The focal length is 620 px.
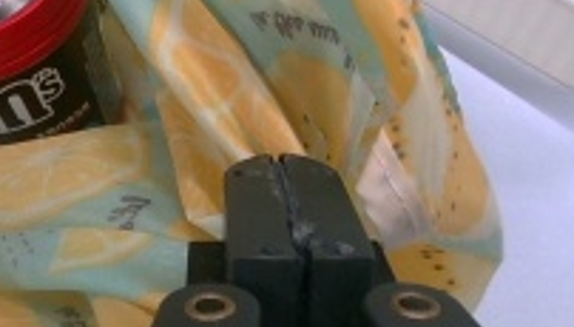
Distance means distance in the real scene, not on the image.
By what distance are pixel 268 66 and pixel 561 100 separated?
14.2cm

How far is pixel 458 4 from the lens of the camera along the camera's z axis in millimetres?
240

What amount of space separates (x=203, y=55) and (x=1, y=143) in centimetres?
7.7

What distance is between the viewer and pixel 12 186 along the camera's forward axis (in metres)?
0.15

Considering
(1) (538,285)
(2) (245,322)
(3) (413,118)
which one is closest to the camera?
(2) (245,322)

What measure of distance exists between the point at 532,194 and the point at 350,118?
0.11 meters

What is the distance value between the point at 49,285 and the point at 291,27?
86mm

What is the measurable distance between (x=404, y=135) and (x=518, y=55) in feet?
0.44

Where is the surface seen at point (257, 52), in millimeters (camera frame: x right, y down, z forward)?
(-7, -25, 141)

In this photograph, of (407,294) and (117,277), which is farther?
(117,277)

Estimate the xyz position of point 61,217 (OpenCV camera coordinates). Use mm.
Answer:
(-58, 14, 154)

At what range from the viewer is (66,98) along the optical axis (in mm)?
175

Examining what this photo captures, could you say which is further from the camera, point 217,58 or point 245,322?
point 217,58

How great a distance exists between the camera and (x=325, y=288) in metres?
0.08

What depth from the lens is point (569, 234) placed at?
0.21 metres

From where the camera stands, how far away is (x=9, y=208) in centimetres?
15.4

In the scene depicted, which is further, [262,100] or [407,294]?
[262,100]

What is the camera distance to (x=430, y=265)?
13.8cm

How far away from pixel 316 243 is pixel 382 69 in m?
0.04

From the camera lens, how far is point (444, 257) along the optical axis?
0.14m

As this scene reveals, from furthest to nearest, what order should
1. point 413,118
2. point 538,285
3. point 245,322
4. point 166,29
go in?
point 538,285
point 166,29
point 413,118
point 245,322

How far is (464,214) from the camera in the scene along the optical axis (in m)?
0.13

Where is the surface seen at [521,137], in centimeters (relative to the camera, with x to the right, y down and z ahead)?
(8.2, -0.9, 22.6)
